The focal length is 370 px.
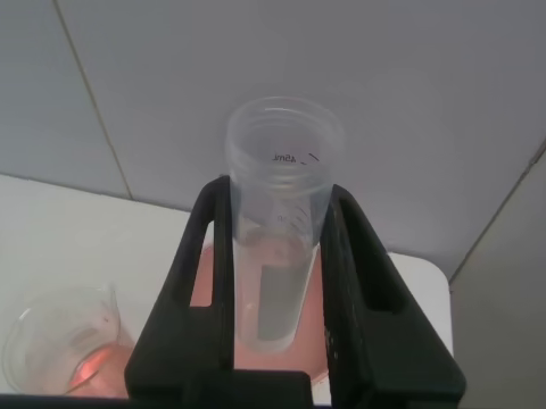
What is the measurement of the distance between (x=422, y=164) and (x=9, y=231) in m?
0.47

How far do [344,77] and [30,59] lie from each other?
0.989 feet

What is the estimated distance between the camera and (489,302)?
17.07 inches

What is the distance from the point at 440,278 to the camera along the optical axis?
404 millimetres

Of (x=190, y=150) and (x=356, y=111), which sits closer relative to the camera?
(x=356, y=111)

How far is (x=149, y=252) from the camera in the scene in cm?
41.8

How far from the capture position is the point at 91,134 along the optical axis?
401 mm

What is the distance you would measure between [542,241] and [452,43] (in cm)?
21.1

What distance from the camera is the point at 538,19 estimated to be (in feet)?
0.77

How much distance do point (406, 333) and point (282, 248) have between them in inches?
1.96

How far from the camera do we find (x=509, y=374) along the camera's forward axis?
1.705 ft

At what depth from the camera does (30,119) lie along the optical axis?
0.41m

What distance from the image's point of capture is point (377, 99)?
11.61 inches

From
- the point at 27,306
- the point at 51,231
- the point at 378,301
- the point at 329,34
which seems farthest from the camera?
the point at 51,231

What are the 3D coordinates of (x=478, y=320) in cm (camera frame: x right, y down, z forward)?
(24.7, 14.1, 46.2)

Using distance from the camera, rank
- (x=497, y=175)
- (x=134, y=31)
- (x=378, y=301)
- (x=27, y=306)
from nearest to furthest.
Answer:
(x=378, y=301)
(x=134, y=31)
(x=497, y=175)
(x=27, y=306)

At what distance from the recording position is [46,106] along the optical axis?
1.265 feet

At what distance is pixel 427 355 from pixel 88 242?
0.43 metres

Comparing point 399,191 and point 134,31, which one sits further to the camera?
point 399,191

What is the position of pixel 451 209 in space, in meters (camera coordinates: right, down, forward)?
(0.166, 0.005, 0.359)

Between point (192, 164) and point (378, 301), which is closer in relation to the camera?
point (378, 301)

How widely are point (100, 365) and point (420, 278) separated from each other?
331mm

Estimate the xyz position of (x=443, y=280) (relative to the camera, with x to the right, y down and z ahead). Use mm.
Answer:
(179, 80, 403)
